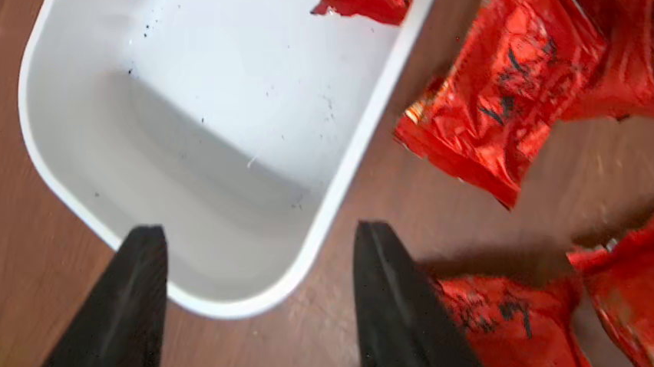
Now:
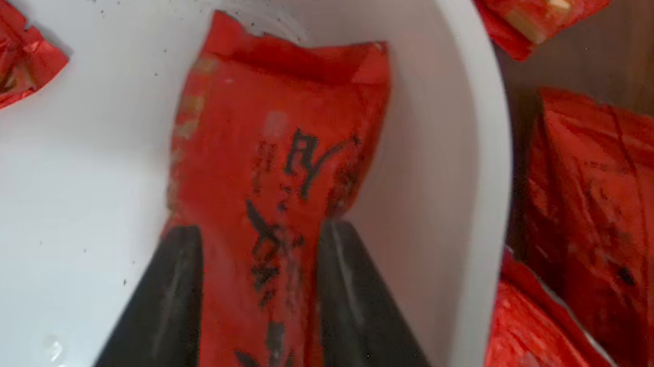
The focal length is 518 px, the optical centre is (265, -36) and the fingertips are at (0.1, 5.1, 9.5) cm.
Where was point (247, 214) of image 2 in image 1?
out of view
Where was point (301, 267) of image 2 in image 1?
out of view
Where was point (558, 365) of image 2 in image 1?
[553, 21]
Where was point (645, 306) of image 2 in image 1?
out of view
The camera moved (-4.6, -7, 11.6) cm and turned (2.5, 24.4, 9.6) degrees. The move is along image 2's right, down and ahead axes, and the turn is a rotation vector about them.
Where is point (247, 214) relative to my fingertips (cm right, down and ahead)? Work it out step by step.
In image 1: out of view, so can't triangulate
Depth by eye ≈ 10.4 cm
Right of the camera ≈ -0.4 cm
Down from the camera ≈ 4.7 cm
Offset = (right, down, depth) − fingertips = (-0.4, 4.7, 10.4) − (0.1, 5.1, 9.5) = (-0.5, -0.4, 0.9) cm
If I closed now, would that point be between the fingertips? maybe
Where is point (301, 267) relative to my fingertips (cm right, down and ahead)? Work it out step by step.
In image 1: out of view, so can't triangulate
Depth by eye ≈ 9.6 cm
Right of the camera ≈ 0.7 cm
Down from the camera ≈ 5.3 cm
Offset = (right, down, depth) − fingertips = (0.7, 5.3, 9.6) − (0.1, 5.1, 9.5) = (0.6, 0.2, 0.1) cm
If I closed now, would that point be between the fingertips? yes
